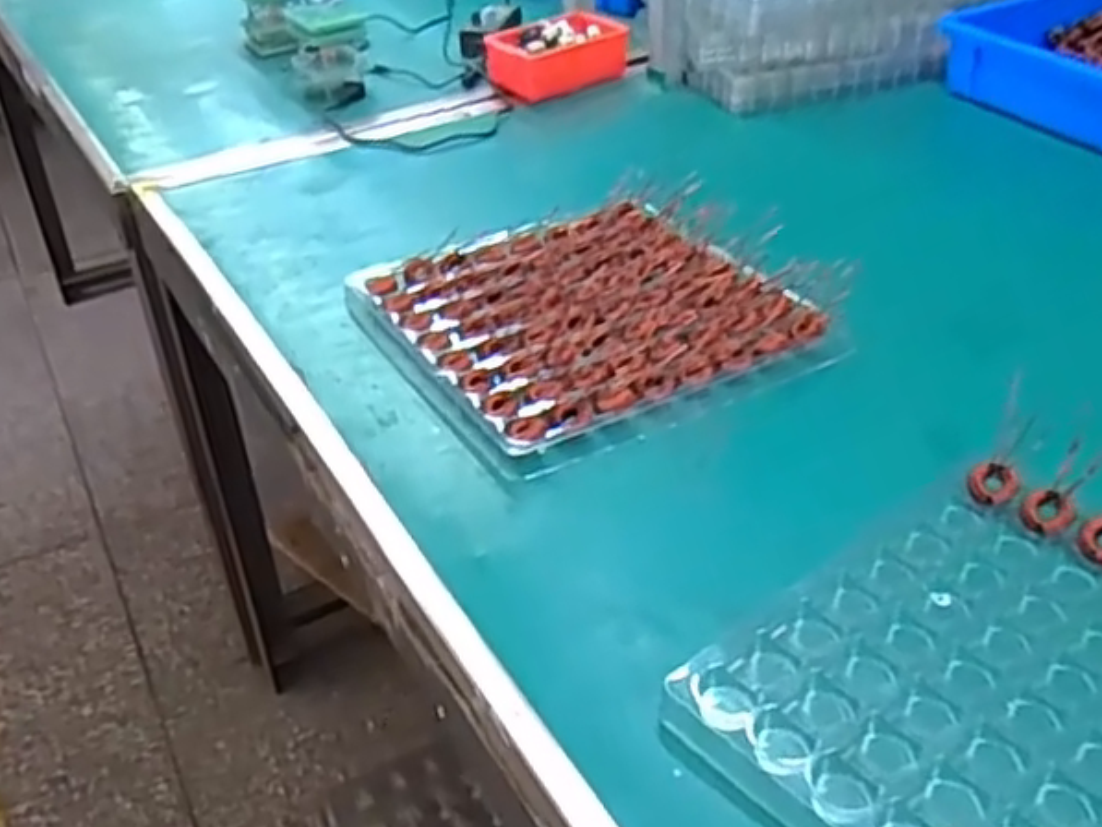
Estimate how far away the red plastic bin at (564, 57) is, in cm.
126.7
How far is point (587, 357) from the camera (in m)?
0.819
